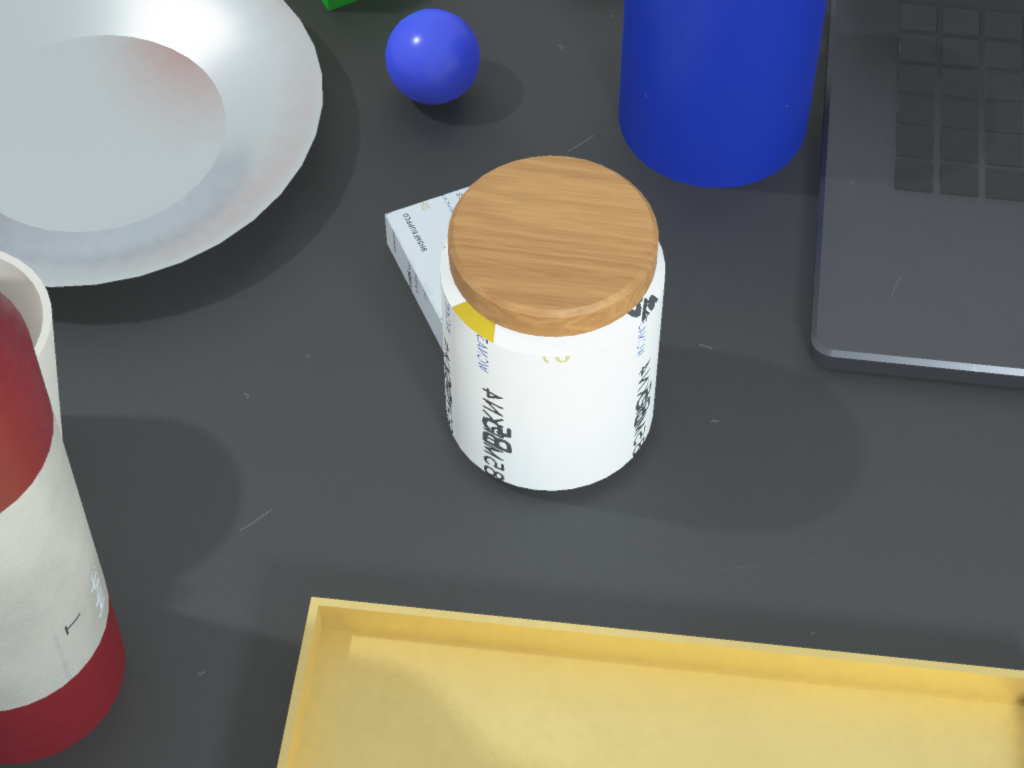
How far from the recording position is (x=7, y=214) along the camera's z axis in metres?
0.91

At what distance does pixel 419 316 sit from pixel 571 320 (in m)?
0.15

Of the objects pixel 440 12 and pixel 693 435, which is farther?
pixel 440 12

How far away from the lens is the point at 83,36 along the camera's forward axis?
972 mm

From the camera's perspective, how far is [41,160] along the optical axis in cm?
92.8

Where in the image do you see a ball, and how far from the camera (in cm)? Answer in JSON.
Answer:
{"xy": [432, 56], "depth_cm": 92.0}

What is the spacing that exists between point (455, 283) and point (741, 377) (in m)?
0.15

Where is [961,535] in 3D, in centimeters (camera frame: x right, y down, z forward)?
(17.1, 5.8, 82.0)

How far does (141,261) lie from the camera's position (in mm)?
876

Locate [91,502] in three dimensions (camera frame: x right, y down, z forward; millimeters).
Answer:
(-162, 46, 830)

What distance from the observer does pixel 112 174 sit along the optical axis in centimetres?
92.4

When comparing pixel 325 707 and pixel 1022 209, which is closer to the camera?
pixel 325 707

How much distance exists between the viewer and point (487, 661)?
785 millimetres

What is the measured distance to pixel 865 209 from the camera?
2.954ft

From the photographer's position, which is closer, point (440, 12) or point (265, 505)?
point (265, 505)

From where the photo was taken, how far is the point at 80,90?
95.3cm

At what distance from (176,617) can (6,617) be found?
11.7 cm

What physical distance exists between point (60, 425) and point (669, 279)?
256 mm
